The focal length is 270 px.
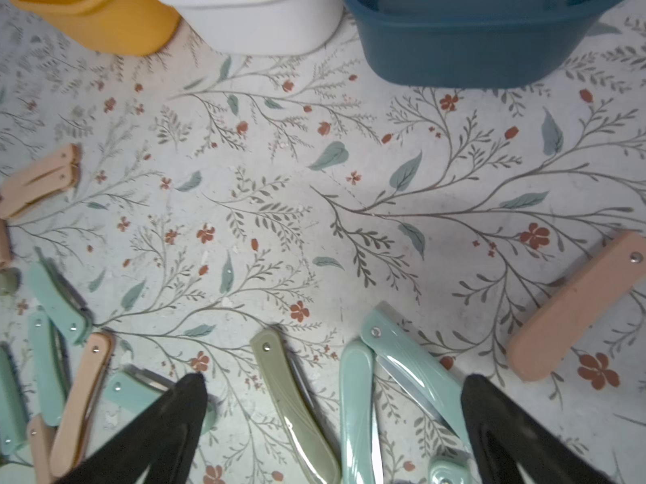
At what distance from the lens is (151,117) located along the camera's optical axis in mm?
284

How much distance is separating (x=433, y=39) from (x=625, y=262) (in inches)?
6.29

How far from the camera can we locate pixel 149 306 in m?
0.242

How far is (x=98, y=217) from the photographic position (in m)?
0.280

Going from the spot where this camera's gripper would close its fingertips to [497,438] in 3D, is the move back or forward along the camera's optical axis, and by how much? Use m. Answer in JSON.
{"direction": "back", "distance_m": 0.019}

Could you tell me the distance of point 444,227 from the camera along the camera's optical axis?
18.4cm

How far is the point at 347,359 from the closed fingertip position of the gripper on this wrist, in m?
0.087

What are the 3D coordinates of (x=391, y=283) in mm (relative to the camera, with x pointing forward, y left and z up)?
(188, -48, -27)

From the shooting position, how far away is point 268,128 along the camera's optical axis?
241 mm

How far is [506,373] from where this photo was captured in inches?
6.30

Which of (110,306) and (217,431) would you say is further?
(110,306)

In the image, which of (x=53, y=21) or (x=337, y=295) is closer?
(x=337, y=295)

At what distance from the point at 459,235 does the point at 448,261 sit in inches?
0.72

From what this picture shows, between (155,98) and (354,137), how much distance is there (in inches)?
8.72

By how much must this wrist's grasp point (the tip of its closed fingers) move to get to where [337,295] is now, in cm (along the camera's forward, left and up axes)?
(10.2, -0.6, 1.3)

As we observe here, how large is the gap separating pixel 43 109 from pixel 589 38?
1.789 feet

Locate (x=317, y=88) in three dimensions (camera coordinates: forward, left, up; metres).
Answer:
(0.234, 0.004, 0.125)

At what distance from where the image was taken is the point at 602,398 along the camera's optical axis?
14.5cm

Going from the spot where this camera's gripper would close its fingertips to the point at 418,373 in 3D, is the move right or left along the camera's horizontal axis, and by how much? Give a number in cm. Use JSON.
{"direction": "right", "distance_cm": 5.3}

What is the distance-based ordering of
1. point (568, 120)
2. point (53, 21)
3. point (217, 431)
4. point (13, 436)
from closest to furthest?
point (568, 120) → point (217, 431) → point (13, 436) → point (53, 21)

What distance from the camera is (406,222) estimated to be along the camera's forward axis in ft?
0.631

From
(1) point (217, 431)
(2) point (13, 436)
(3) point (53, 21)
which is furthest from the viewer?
(3) point (53, 21)

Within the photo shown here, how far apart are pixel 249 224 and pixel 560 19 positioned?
8.71 inches

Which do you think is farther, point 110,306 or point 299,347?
point 110,306

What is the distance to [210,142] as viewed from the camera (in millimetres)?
257

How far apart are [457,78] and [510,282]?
5.24 inches

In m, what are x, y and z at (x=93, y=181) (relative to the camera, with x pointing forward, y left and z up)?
(0.291, 0.237, 0.059)
